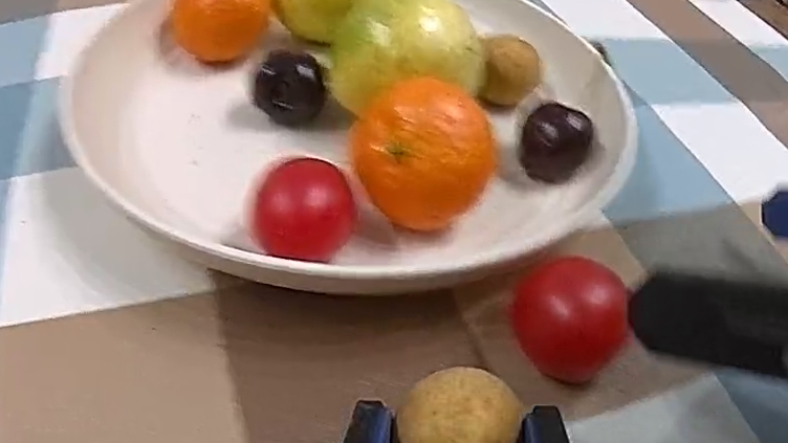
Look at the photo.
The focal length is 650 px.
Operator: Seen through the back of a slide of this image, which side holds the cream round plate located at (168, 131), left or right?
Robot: right
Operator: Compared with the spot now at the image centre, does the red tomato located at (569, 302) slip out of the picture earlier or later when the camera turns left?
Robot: earlier
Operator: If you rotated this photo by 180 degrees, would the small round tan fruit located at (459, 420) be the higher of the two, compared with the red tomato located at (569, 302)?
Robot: yes
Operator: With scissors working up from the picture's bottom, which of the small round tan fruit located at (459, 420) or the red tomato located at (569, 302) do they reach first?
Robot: the small round tan fruit
